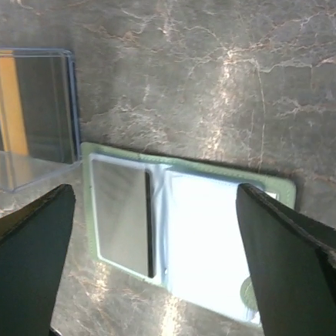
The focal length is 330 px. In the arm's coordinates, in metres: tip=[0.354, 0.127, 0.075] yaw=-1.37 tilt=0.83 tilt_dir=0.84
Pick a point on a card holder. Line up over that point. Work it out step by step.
Card holder: pixel (275, 184)
Spot straight below the gripper: (214, 158)
Error right in the picture ≈ 0.037 m
Error up in the picture ≈ -0.009 m
Picture right, in the arm's axes = (cos(yaw), sin(yaw)) = (cos(-1.37), sin(-1.37)) = (0.199, -0.980)
Picture up, in the arm's axes = (-sin(yaw), cos(yaw)) = (0.980, 0.199)
Move = error right × picture right + error up × picture up = 0.037 × (0.199, -0.980) + (-0.009) × (0.980, 0.199) = (-0.001, -0.038) m
New position = tip + move = (0.354, 0.127) + (-0.001, -0.038) = (0.353, 0.089) m
Distance to move = √((-0.001)² + (-0.038)²) = 0.038 m
Lined up already (within 0.02 m)? 0.038 ≥ 0.02, so no
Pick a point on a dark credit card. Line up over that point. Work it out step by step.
Dark credit card: pixel (120, 216)
Spot straight below the gripper: (214, 158)
Error right in the picture ≈ -0.070 m
Error up in the picture ≈ -0.054 m
Picture right, in the arm's axes = (cos(yaw), sin(yaw)) = (cos(-1.37), sin(-1.37)) = (0.199, -0.980)
Picture up, in the arm's axes = (-sin(yaw), cos(yaw)) = (0.980, 0.199)
Move = error right × picture right + error up × picture up = -0.070 × (0.199, -0.980) + (-0.054) × (0.980, 0.199) = (-0.067, 0.058) m
New position = tip + move = (0.354, 0.127) + (-0.067, 0.058) = (0.287, 0.185) m
Distance to move = √((-0.067)² + 0.058²) = 0.089 m
Lined up already (within 0.02 m)? 0.089 ≥ 0.02, so no
